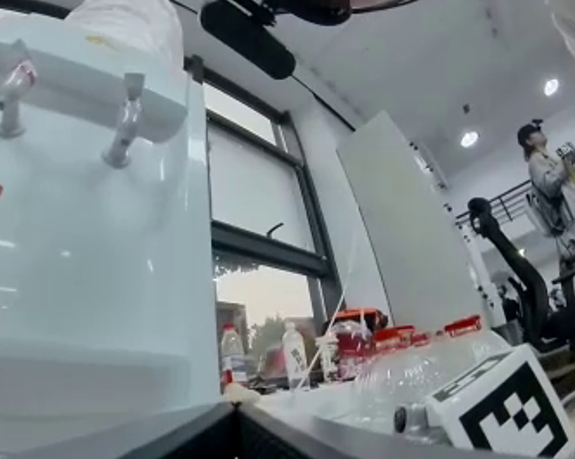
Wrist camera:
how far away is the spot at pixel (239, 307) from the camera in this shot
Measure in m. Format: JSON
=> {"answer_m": 1.10}
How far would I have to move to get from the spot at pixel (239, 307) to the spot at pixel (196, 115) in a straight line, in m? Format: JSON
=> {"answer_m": 0.93}
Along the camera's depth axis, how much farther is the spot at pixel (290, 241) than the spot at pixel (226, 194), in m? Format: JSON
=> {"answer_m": 0.22}
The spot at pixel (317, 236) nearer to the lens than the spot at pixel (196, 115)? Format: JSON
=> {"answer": false}
